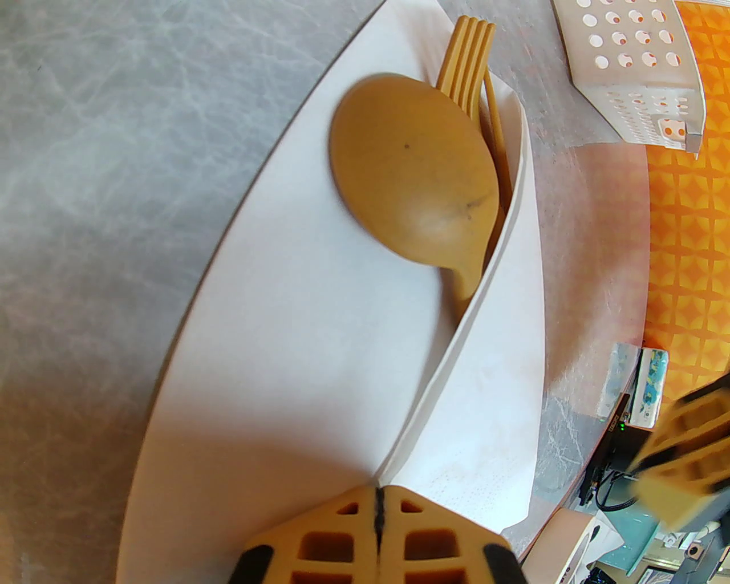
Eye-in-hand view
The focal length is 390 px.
In the picture, does the path from the tan spoon at pixel (410, 171) to the fork at pixel (467, 63) go down or up?
A) down B) up
Answer:
B) up
In this photo, is the gripper on the right or the left side of the fork at pixel (467, 63)?
A) right B) left
Answer:
B) left
Looking at the image, is the tan spoon at pixel (410, 171) to the left or to the right of the gripper's fingertips?
A) left B) right
Answer:
B) right
